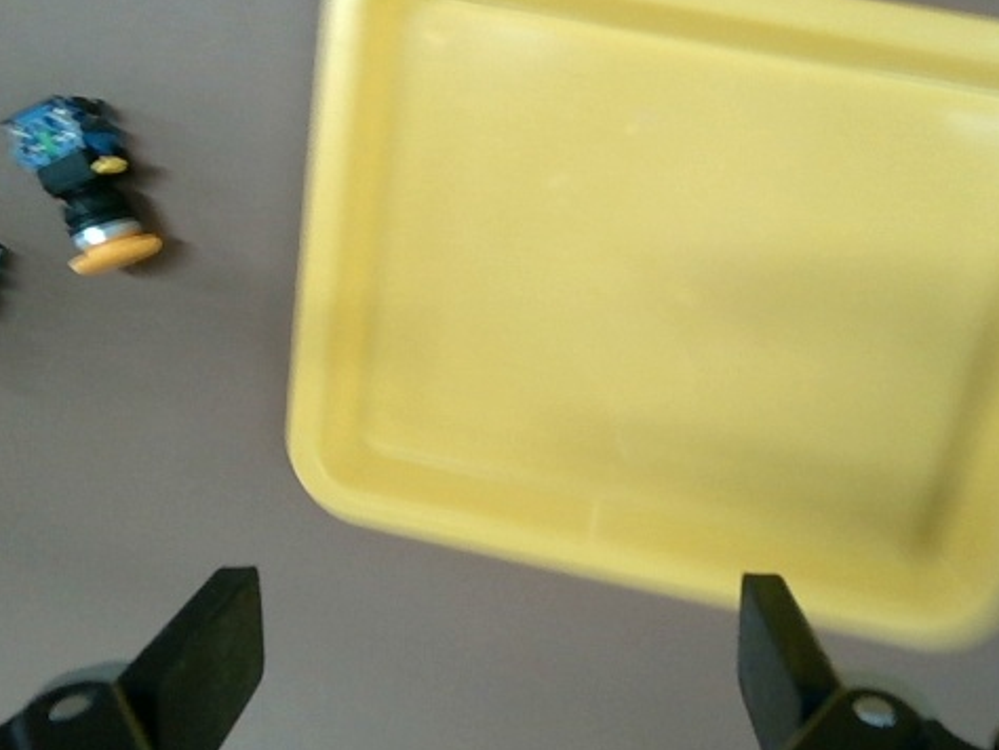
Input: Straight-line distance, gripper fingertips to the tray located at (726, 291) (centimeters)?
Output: About 22.9 centimeters straight-line.
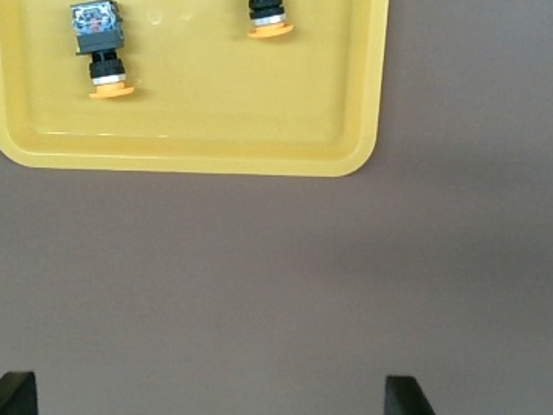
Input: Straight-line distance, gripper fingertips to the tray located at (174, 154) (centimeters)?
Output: About 37.4 centimeters straight-line.
